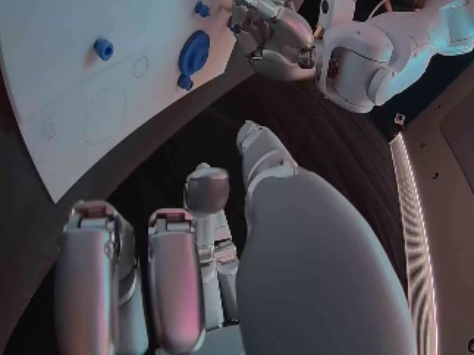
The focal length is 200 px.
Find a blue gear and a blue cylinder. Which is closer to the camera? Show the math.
Blue gear: at (194, 55), depth ≈ 24.9 cm
Blue cylinder: at (103, 47), depth ≈ 10.8 cm
Compare the depths: 10.8 < 24.9
Closer: blue cylinder
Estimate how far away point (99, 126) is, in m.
0.179
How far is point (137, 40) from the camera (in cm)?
15.7
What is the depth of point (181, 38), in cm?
21.9
